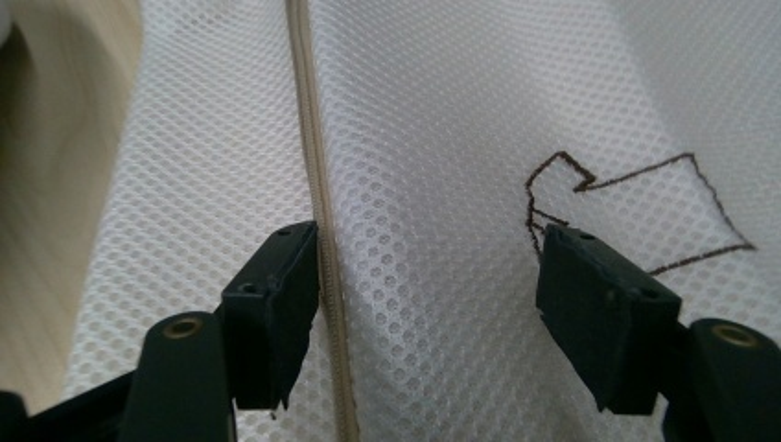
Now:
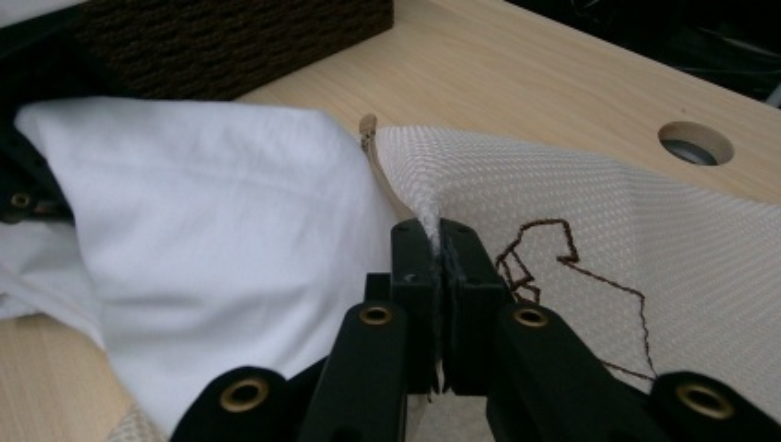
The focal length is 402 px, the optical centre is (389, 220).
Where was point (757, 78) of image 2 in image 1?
out of view
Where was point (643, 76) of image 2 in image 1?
out of view
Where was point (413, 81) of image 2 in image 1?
out of view
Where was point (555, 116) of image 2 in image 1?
out of view
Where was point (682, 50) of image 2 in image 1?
out of view
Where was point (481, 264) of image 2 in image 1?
on the gripper
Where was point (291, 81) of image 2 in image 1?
out of view
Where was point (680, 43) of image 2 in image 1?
out of view
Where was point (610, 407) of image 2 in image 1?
on the gripper
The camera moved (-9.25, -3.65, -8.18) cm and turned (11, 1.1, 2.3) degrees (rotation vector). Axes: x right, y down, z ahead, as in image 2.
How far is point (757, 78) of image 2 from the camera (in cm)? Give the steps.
Match in image 1: out of view, so can't triangulate
Estimated depth ≈ 139.3 cm
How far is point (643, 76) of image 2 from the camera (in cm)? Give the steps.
Match in image 1: out of view, so can't triangulate
Estimated depth ≈ 34.5 cm
